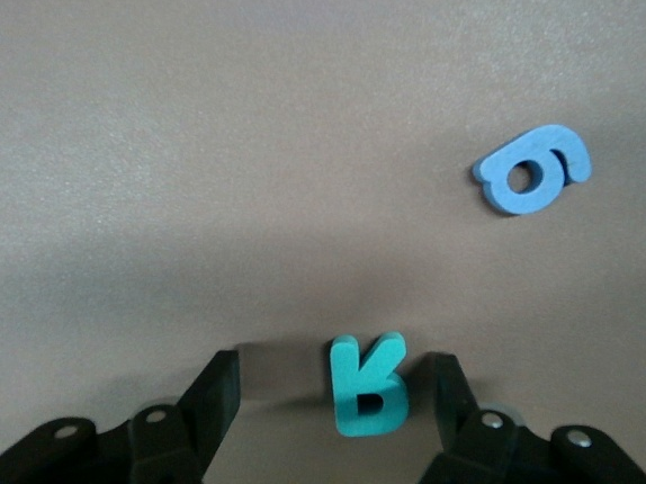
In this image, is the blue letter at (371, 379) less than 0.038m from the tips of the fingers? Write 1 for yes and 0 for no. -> 1
